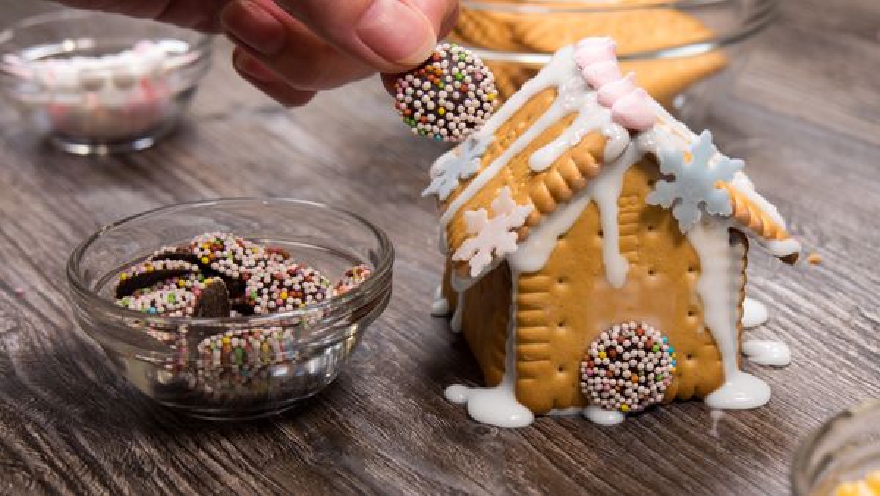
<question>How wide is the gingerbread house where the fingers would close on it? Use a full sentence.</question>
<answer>The span of the gingerbread house from edge to edge is 9.4 centimetres.</answer>
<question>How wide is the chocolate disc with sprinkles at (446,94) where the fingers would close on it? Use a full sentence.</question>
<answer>The span of the chocolate disc with sprinkles at (446,94) from edge to edge is 2.8 centimetres.</answer>
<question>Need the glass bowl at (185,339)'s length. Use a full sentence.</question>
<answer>In real life, the glass bowl at (185,339) is about 8.7 centimetres long.</answer>
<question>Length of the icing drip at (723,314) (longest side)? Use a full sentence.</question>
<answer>The span of the icing drip at (723,314) along its longest direction is 5.4 centimetres.</answer>
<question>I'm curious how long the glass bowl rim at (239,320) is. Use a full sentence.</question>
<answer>At full length, the glass bowl rim at (239,320) measures close to 9.0 centimetres.</answer>
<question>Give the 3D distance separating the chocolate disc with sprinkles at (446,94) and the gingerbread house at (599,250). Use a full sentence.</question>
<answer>Measured in 3D, the distance from the chocolate disc with sprinkles at (446,94) to the gingerbread house at (599,250) is 6.0 centimetres.</answer>
